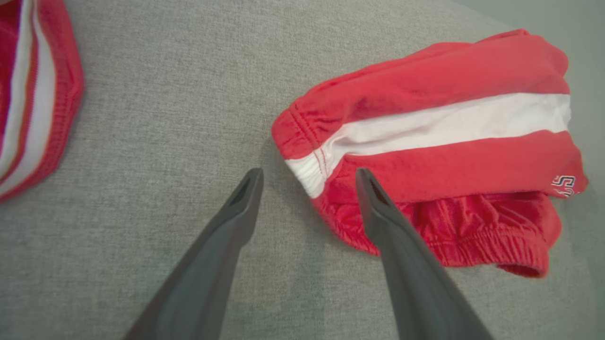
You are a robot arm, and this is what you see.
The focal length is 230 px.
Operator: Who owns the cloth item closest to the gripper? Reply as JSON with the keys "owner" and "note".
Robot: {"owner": null, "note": "The photo can't show who owns it."}
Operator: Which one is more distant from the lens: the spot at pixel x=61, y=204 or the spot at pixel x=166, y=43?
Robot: The spot at pixel x=166, y=43
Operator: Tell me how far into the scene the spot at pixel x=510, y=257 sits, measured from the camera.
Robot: 11.0 centimeters
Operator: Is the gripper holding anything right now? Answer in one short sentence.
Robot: No, its jaws are open with nothing held between them.
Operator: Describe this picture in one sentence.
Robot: Two dark gripper fingers reach over a grey surface towards a folded or bunched red cloth item with a white stripe, with part of another red and white cloth item at the left edge.
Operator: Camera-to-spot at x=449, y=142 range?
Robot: 14.9 centimeters
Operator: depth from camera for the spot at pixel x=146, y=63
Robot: 13.6 centimeters
